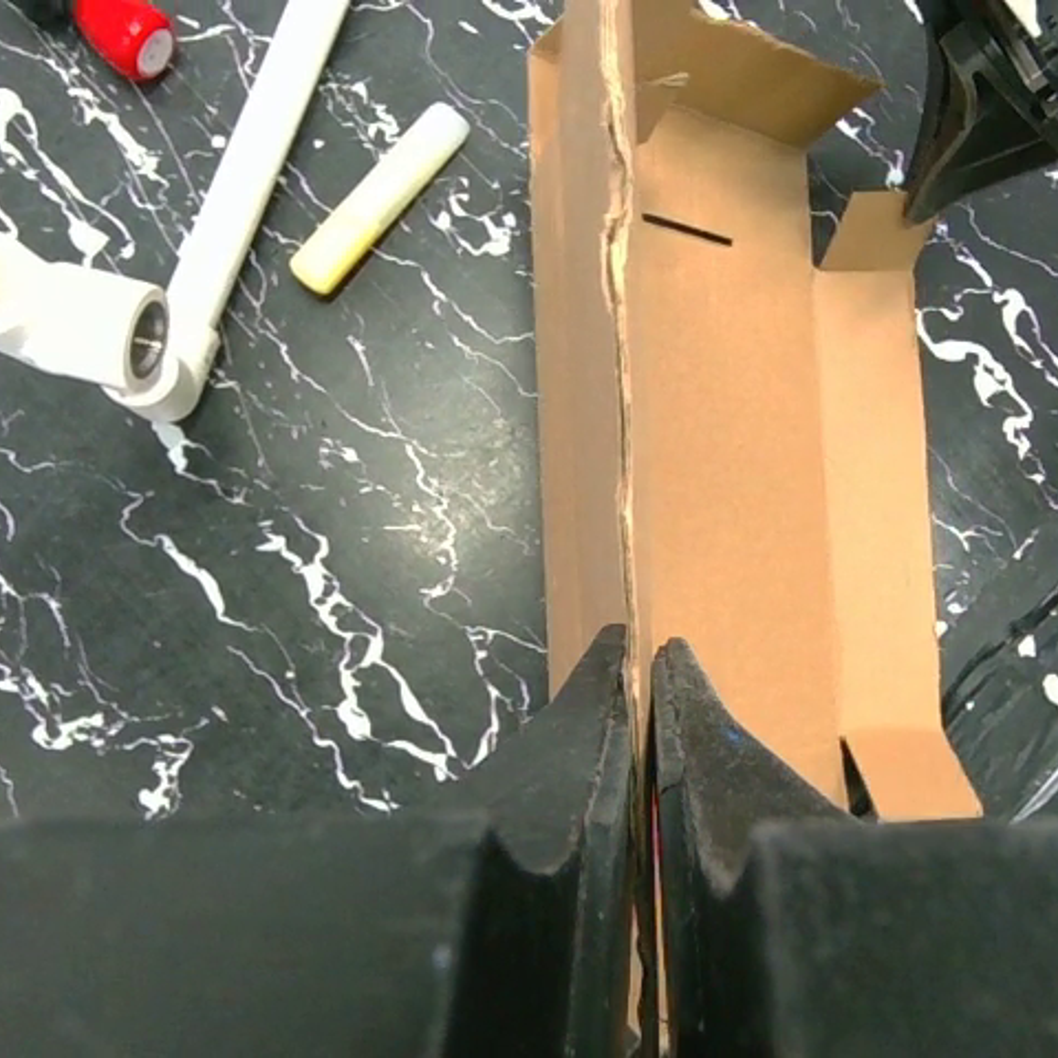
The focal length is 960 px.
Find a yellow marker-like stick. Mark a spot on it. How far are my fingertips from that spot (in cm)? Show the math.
Where the fingertips would meet: pixel (643, 652), depth ≈ 14.9 cm
Yellow marker-like stick: pixel (419, 153), depth ≈ 48.3 cm
Ahead = object depth − fingertip depth = 48.3 − 14.9 = 33.4 cm
Right of the fingertips ≈ -11.9 cm
Down from the fingertips ≈ -21.4 cm
Distance = √(ahead² + right² + down²) = √(33.4² + (-11.9)² + (-21.4)²) = 41.4 cm
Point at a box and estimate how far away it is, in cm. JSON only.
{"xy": [732, 386], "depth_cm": 48.2}
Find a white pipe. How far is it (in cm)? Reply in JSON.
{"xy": [212, 254], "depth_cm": 45.2}
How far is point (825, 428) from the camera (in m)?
0.510
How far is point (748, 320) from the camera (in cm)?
49.0
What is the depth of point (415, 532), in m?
0.481
